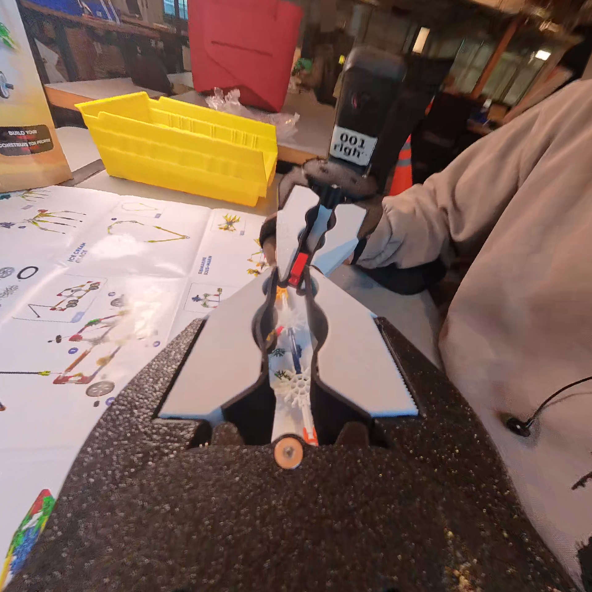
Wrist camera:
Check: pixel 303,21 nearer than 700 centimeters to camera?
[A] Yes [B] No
A
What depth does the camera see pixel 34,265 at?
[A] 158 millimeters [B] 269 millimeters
B
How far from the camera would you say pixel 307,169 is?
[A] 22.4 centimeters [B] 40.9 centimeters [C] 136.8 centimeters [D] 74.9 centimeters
A
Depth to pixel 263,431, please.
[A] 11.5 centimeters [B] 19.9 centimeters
B
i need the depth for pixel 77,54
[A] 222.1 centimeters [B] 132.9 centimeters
A
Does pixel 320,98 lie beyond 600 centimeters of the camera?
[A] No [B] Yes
A
